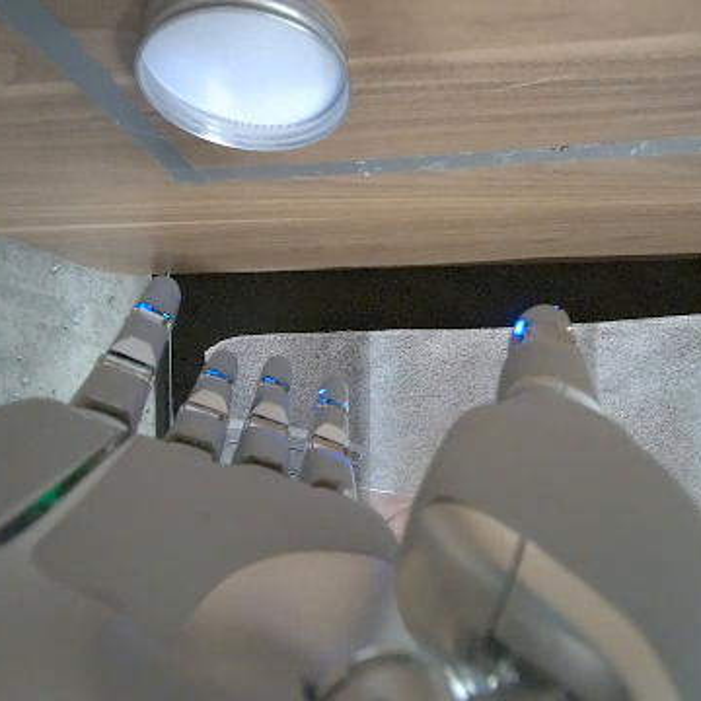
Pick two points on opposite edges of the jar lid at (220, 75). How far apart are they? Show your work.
Actual size: about 8.5 cm
Edges: (135, 75), (347, 75)
Size in the image = 347 - 135 = 212 px
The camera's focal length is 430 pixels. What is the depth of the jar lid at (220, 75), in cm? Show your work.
Depth = focal length * actual size / size in the image = 430 * 8.5 / 212 = 17.2 cm
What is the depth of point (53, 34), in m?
0.163
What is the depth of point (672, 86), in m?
0.194
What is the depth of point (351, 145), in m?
0.241
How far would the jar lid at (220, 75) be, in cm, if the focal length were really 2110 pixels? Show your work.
Depth = focal length * actual size / size in the image = 2110 * 8.5 / 212 = 84.6 cm
